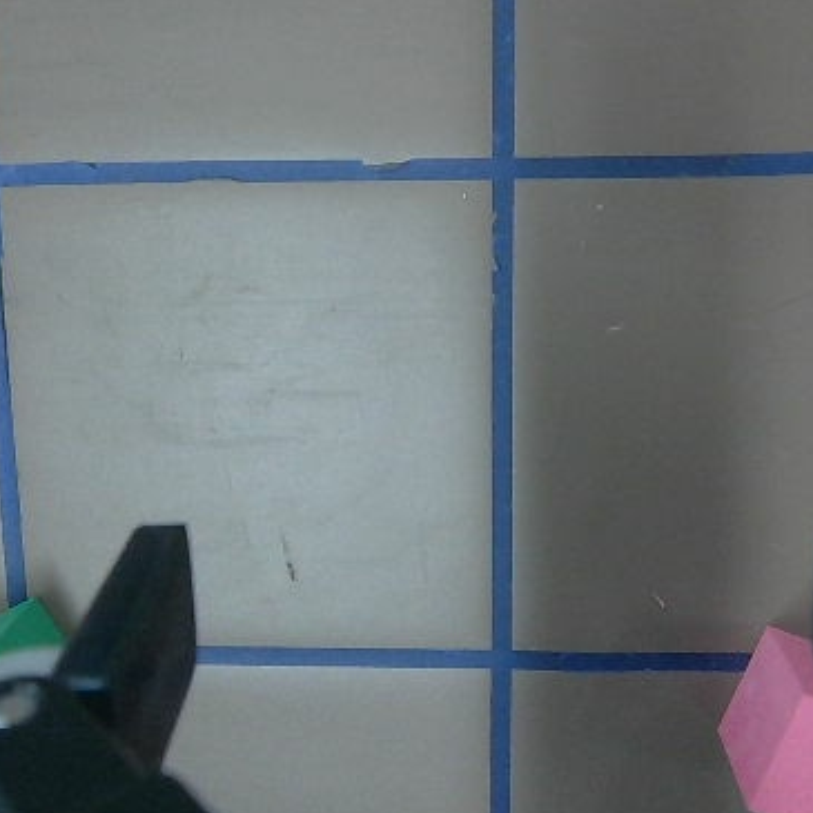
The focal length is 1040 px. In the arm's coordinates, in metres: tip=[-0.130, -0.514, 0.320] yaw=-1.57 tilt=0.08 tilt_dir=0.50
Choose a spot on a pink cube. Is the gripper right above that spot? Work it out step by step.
Pink cube: pixel (807, 771)
Going straight down, the gripper lands at: (495, 277)
Gap right in the image ≈ 0.130 m
Gap up in the image ≈ -0.204 m
Image right, in the arm's axes = (cos(yaw), sin(yaw)) = (cos(-1.57), sin(-1.57)) = (0.001, -1.000)
Image up, in the arm's axes = (-sin(yaw), cos(yaw)) = (1.000, 0.001)
Move = gap right × image right + gap up × image up = 0.130 × (0.001, -1.000) + (-0.204) × (1.000, 0.001) = (-0.204, -0.130) m
Target = tip + move = (-0.130, -0.514) + (-0.204, -0.130) = (-0.334, -0.644) m
Distance to move = √((-0.204)² + (-0.130)²) = 0.242 m
Lined up (within 0.02 m)? 0.242 ≥ 0.02, so no
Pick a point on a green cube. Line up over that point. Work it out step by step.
Green cube: pixel (25, 627)
Going straight down, the gripper lands at: (495, 277)
Gap right in the image ≈ -0.227 m
Gap up in the image ≈ -0.167 m
Image right, in the arm's axes = (cos(yaw), sin(yaw)) = (cos(-1.57), sin(-1.57)) = (0.001, -1.000)
Image up, in the arm's axes = (-sin(yaw), cos(yaw)) = (1.000, 0.001)
Move = gap right × image right + gap up × image up = -0.227 × (0.001, -1.000) + (-0.167) × (1.000, 0.001) = (-0.167, 0.227) m
Target = tip + move = (-0.130, -0.514) + (-0.167, 0.227) = (-0.297, -0.287) m
Distance to move = √((-0.167)² + 0.227²) = 0.282 m
Lined up to begin with (within 0.02 m)? 0.282 ≥ 0.02, so no
